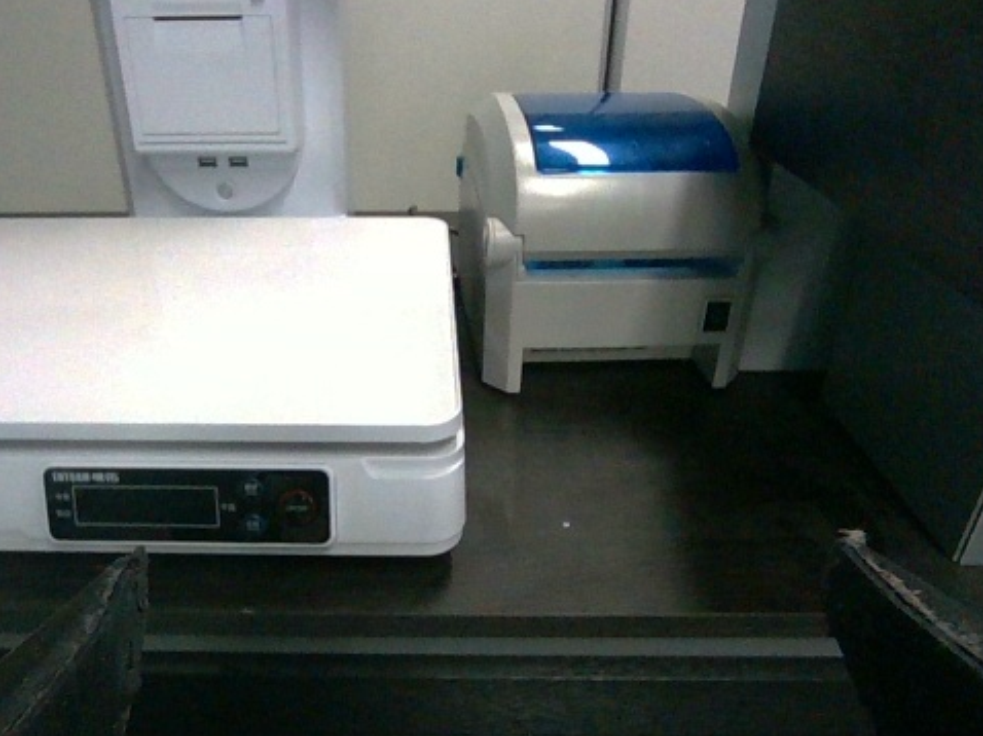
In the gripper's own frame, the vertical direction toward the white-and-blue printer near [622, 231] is down.
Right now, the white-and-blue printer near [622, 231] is 436 mm from the gripper tips.
